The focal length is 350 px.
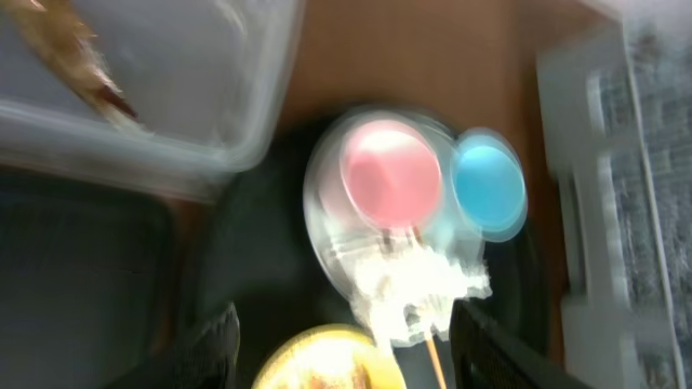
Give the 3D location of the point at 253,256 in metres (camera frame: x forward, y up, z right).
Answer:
(0.285, -0.050, -0.076)

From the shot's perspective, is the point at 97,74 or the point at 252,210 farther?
the point at 252,210

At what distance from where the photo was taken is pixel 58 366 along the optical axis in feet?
0.731

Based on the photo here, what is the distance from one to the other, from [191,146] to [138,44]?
0.093 metres

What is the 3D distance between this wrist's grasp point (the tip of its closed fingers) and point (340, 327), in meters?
0.222

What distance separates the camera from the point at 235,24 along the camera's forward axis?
31.8 centimetres

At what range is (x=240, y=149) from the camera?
0.296 meters

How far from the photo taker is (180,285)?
0.843 feet

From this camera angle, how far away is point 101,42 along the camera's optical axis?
27.0 cm

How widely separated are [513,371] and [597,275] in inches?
16.18

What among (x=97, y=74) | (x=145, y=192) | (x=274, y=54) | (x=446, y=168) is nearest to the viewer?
(x=97, y=74)

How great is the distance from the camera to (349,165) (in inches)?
10.06

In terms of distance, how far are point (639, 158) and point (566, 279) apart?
161 mm

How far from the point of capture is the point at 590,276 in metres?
0.390

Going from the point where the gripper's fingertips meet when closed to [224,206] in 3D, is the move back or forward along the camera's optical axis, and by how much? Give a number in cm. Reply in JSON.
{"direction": "forward", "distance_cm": 17.4}

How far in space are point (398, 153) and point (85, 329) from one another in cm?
24.9

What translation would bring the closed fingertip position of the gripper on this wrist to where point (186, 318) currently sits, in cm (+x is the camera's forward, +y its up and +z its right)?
(15.1, -5.3, -11.2)

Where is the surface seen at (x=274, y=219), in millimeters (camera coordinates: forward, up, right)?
(297, -21, -62)

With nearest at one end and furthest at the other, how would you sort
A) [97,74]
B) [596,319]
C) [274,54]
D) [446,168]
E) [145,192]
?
[97,74] → [145,192] → [446,168] → [274,54] → [596,319]

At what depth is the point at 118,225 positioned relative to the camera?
9.91 inches

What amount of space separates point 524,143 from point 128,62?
443 mm

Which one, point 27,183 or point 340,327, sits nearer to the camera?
point 27,183

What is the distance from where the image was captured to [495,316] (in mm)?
371

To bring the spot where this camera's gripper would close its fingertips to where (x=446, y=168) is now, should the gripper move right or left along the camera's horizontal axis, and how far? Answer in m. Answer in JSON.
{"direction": "right", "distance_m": 0.084}

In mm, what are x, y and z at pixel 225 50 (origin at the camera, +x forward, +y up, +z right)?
(310, 129, -108)

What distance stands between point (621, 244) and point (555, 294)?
0.298 ft

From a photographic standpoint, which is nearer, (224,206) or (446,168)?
(224,206)
